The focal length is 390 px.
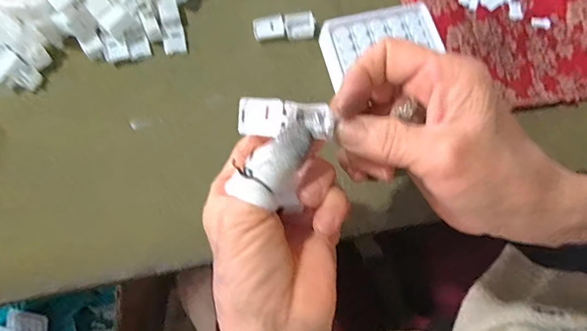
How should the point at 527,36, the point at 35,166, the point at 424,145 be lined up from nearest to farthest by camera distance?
the point at 424,145 < the point at 35,166 < the point at 527,36

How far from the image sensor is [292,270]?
7.48 inches

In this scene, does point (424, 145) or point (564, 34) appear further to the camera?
point (564, 34)

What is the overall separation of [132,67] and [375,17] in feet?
0.728

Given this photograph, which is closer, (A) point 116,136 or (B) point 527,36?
(A) point 116,136

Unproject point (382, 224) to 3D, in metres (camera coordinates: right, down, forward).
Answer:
(0.072, 0.048, 0.315)

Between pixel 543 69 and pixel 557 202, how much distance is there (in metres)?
0.224

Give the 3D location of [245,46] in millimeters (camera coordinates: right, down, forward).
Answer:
(-46, -112, 366)

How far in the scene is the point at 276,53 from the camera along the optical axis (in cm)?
36.5

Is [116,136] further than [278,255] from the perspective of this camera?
Yes

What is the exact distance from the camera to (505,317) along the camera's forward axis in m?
0.293

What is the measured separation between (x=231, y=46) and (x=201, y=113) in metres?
0.073

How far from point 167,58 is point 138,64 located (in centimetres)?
2.6

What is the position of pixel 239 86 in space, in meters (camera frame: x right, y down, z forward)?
(-0.049, -0.072, 0.355)

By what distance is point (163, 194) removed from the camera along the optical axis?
321mm

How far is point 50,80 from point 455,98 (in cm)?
34.1

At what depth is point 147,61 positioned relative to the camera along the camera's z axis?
1.152ft

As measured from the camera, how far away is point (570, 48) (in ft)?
1.174

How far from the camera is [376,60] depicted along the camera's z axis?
198 mm

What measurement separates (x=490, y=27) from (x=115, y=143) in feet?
1.157

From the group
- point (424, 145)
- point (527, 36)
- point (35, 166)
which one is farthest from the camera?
point (527, 36)

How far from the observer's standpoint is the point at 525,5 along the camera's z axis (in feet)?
1.222

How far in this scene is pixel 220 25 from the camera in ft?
1.215
